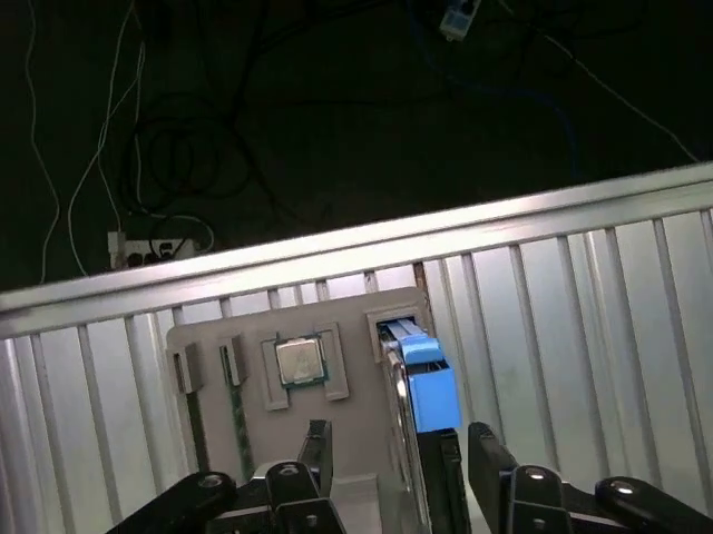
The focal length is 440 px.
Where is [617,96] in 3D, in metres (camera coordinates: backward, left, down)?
(-1.198, -0.719, -0.486)

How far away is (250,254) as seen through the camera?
35.6 centimetres

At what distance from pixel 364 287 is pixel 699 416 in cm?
29.1

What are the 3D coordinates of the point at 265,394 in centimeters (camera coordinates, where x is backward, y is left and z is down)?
(-33.9, 7.0, 9.4)

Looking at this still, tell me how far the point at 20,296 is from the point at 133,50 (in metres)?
1.102

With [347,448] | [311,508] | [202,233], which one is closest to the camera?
[311,508]

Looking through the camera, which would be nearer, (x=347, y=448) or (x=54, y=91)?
(x=347, y=448)

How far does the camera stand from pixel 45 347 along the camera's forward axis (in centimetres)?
35.5

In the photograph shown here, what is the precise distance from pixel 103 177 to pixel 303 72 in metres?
0.616

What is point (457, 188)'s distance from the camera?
3.901 ft

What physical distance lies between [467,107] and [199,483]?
4.087ft

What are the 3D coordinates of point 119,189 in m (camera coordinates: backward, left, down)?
(-1.189, 0.643, -0.226)

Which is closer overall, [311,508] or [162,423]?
[311,508]

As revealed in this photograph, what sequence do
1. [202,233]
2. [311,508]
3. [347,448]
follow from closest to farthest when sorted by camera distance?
[311,508] → [347,448] → [202,233]

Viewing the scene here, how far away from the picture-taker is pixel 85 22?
1200mm

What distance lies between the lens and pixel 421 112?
1.189 m

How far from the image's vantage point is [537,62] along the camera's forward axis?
119.3 centimetres

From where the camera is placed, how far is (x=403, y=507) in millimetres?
346

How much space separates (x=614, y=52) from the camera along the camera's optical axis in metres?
1.197

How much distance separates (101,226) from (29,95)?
42.3 centimetres

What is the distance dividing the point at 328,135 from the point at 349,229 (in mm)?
898

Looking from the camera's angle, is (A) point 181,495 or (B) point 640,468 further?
(B) point 640,468

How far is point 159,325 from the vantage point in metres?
0.355
